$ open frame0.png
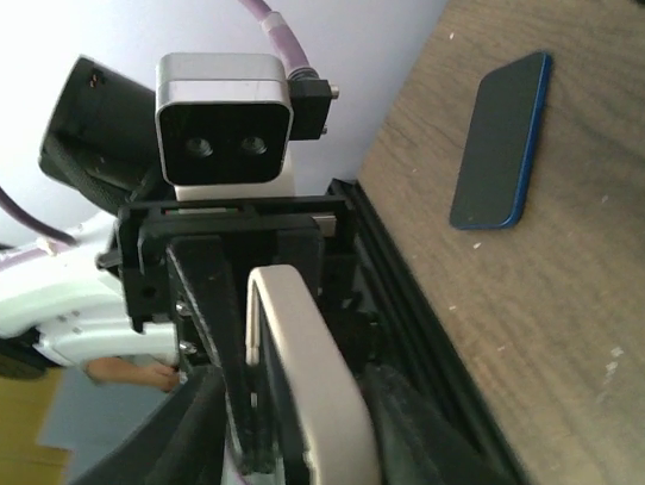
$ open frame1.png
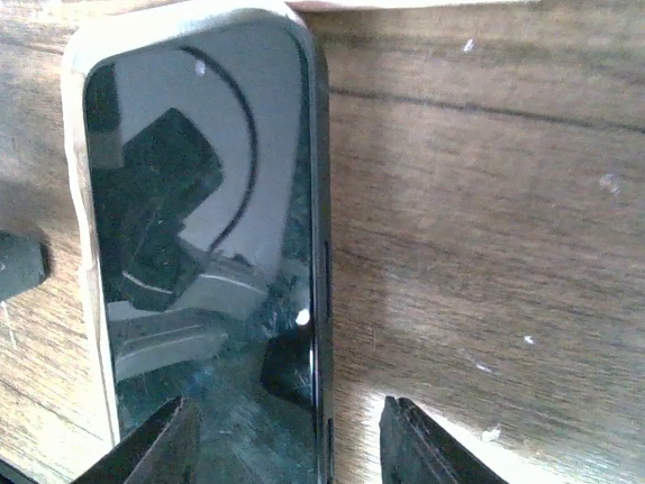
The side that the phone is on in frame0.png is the right.
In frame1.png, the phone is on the left.
